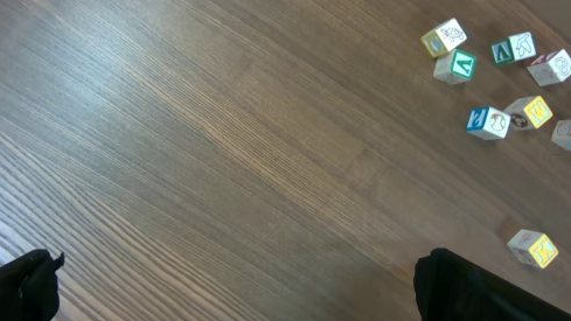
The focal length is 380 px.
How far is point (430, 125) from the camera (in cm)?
46.4
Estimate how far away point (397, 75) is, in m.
0.463
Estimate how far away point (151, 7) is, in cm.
42.3
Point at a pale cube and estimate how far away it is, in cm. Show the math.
Position in the image: (530, 245)
Endpoints: (520, 261), (546, 235)
Size in the image = √((546 - 520)² + (261 - 235)²) = 37 px
Real size ≈ 4.2 cm
Distance = focal length × real size / size in the image = 380 × 4.2 / 37 = 43.1 cm
